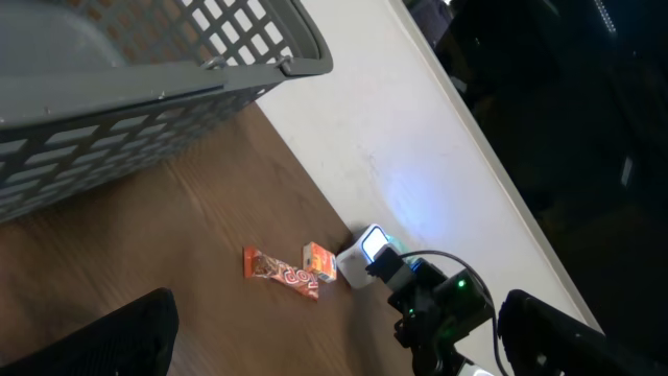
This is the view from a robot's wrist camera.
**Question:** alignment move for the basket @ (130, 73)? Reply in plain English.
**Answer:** The planar move that aligns the end effector with the basket is 8.2 cm to the left and 5.4 cm up.

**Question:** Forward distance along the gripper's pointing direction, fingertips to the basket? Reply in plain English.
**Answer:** The gripper's remaining advance to be level with the basket is 7.0 cm.

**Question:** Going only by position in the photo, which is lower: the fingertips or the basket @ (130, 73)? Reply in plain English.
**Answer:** In the photo, the fingertips appear lower than the basket @ (130, 73).

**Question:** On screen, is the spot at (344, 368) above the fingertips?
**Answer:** No.

